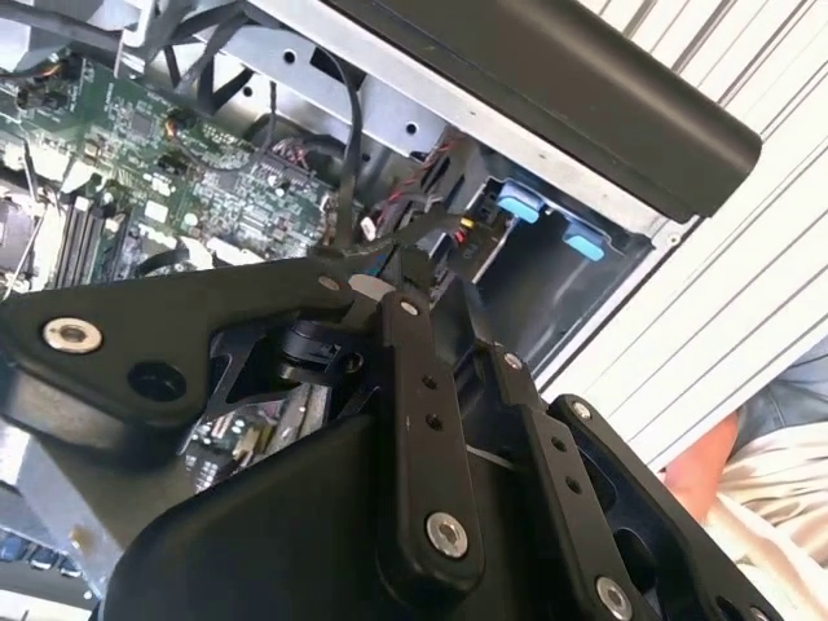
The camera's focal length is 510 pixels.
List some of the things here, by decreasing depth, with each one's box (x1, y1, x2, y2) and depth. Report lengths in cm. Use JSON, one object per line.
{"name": "black cable", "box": [242, 114, 270, 144], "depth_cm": 32.4}
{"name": "green circuit board", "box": [0, 62, 331, 281], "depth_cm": 31.1}
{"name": "black cable", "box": [279, 135, 345, 160], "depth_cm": 30.8}
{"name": "black cable", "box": [0, 62, 61, 82], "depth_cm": 29.0}
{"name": "black cable", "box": [212, 69, 255, 113], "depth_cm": 26.9}
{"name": "black cable", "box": [317, 48, 362, 250], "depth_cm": 24.1}
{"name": "black cable", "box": [197, 60, 215, 115], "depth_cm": 22.7}
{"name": "black cable", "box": [175, 9, 248, 94], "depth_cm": 20.3}
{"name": "black cable", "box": [142, 0, 191, 63], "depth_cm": 17.6}

